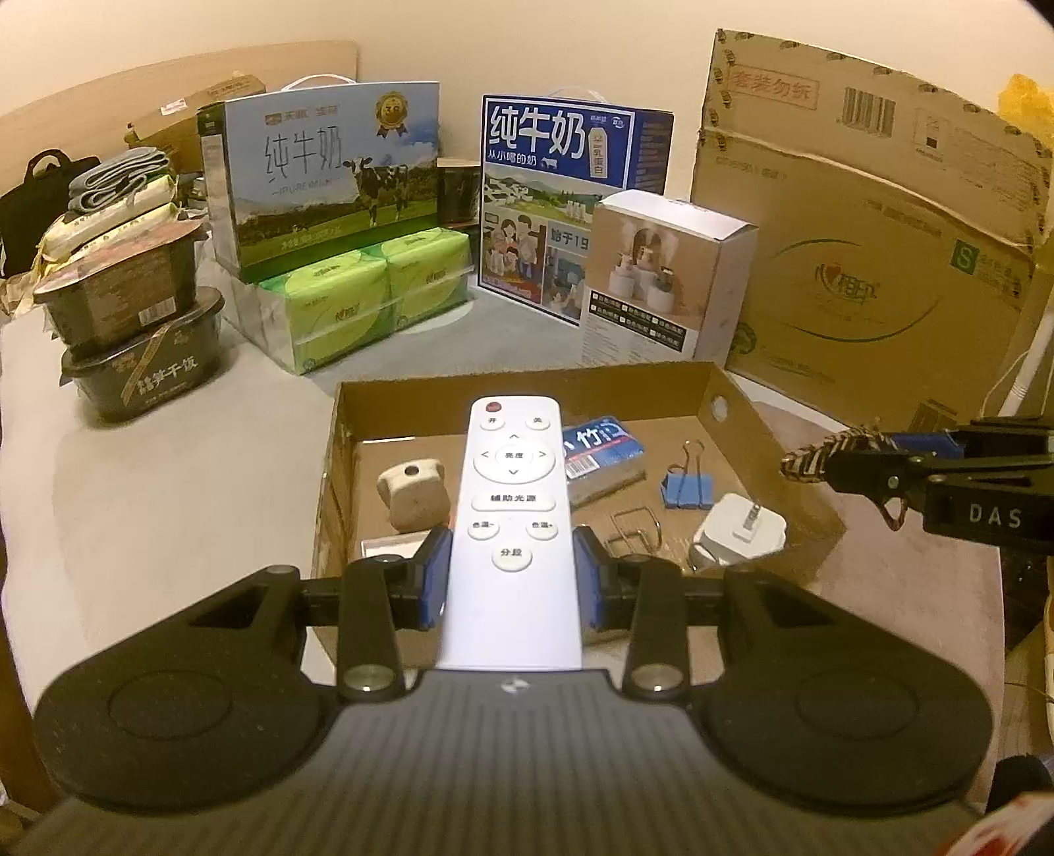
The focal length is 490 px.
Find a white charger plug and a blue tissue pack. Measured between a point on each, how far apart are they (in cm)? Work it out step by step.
White charger plug: pixel (742, 531), depth ≈ 30.5 cm
Blue tissue pack: pixel (603, 455), depth ≈ 36.3 cm
Gap across the image ≈ 10.2 cm
Depth gap = 36.3 − 30.5 = 5.8 cm
Total distance = √(gap across the image² + depth gap²) = √(10.2² + 5.8²) = 11.7 cm
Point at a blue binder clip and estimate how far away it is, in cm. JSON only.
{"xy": [687, 484], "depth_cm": 36.3}
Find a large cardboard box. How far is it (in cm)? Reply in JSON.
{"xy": [877, 251], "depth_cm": 36.3}
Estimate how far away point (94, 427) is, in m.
0.387
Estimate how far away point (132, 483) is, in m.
0.336
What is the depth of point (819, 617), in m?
0.070
